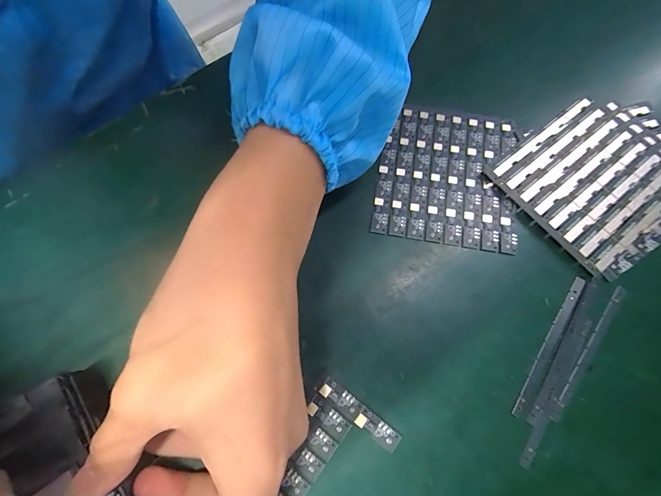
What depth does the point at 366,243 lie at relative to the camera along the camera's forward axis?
217mm

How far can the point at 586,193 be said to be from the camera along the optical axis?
0.725 feet

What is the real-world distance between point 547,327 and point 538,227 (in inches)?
2.56

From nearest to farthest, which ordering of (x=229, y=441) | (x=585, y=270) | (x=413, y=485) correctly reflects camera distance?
(x=229, y=441), (x=413, y=485), (x=585, y=270)

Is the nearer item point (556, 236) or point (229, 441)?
point (229, 441)

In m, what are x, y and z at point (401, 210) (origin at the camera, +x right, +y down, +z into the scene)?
(0.048, -0.026, 0.223)

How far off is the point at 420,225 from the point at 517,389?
4.39 inches

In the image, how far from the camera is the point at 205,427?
12.5 cm

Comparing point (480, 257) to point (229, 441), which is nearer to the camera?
point (229, 441)

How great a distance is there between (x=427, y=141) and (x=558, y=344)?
0.16m

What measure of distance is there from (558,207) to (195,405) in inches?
9.41

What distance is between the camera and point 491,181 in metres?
0.23

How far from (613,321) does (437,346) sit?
11.1cm

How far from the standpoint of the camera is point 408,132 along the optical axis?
24.1cm

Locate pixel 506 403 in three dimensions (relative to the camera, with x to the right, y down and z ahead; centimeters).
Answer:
(10.1, 8.9, 18.8)

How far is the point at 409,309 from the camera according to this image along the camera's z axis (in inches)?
8.09

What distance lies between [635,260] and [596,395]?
9.1cm

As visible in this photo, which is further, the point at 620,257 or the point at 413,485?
the point at 620,257

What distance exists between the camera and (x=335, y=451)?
0.590 feet

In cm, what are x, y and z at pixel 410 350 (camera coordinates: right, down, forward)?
(4.9, 6.2, 19.9)

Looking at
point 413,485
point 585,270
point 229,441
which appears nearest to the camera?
point 229,441

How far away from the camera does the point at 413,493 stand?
0.17 m

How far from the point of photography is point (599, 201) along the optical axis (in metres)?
0.22
